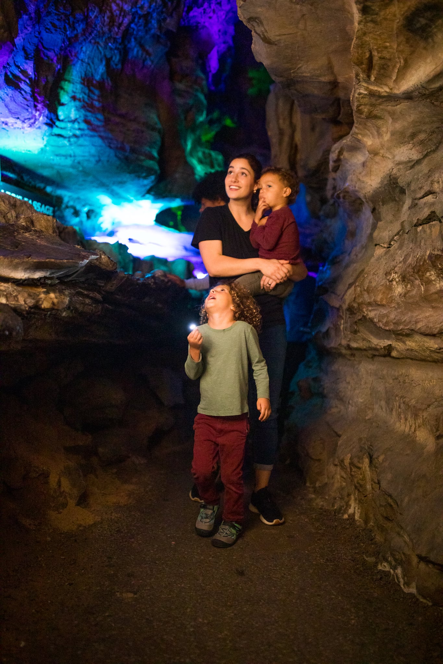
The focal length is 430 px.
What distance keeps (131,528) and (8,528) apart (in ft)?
2.28

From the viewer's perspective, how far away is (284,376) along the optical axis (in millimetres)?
4855

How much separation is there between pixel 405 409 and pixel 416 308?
0.61 meters

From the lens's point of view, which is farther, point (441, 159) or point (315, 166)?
point (315, 166)

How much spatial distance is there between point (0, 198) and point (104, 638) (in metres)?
2.52

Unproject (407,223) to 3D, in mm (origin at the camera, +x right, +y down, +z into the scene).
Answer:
(1199, -703, 2779)

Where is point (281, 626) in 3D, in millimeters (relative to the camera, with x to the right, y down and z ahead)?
(256, 1265, 1849)

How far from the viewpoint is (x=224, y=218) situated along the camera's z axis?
3098 millimetres

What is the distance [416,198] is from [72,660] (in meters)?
2.92

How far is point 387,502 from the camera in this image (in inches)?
96.0

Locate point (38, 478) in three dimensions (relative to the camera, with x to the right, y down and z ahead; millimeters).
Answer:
(-1135, 909, 2664)

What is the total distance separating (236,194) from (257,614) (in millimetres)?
2551

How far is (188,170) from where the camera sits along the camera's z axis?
573 cm

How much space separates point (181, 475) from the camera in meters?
3.60

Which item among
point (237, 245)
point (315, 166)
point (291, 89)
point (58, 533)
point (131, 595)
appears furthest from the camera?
point (315, 166)

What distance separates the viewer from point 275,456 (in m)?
2.93

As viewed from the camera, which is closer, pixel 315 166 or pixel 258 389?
pixel 258 389

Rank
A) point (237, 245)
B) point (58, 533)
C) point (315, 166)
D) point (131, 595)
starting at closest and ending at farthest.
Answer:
point (131, 595) < point (58, 533) < point (237, 245) < point (315, 166)

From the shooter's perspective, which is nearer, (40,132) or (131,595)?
(131,595)

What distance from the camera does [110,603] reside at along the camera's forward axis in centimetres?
191

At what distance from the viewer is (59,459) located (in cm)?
286

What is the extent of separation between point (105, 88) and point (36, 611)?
441 cm

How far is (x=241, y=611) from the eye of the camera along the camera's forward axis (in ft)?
6.35
